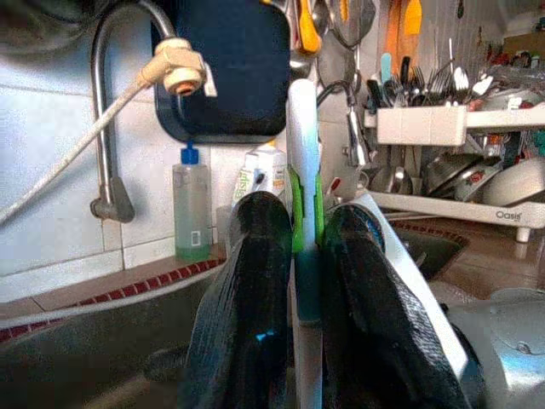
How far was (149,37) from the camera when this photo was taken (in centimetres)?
54.7

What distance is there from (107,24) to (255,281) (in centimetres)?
51.7

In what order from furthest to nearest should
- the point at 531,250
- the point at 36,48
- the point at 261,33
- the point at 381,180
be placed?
the point at 381,180 → the point at 531,250 → the point at 261,33 → the point at 36,48

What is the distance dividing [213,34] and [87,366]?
0.521m

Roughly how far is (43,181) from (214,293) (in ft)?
1.499

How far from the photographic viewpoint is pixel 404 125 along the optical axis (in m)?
0.883

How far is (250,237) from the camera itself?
0.077 metres

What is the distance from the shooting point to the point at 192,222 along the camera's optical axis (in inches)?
23.07

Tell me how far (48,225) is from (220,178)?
321 mm

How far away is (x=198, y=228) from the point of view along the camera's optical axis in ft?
1.947

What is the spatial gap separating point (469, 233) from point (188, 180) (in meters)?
0.674

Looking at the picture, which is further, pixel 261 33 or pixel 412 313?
pixel 261 33

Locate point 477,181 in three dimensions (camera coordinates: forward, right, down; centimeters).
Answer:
(88.6, 51.7, -5.5)

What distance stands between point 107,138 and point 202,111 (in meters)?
0.160

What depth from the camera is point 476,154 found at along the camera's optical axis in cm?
95.0

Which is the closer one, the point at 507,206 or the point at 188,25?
the point at 188,25

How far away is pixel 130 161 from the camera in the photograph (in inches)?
21.40

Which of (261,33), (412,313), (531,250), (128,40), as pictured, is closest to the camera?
(412,313)

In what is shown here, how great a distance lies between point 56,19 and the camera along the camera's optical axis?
36.5 centimetres

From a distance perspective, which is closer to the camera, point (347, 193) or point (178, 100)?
point (178, 100)

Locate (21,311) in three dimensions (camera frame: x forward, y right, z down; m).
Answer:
(0.417, -0.309, 0.132)

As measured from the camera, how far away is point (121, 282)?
515mm

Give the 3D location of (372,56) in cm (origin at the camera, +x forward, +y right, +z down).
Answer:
(108.9, 30.4, -46.0)
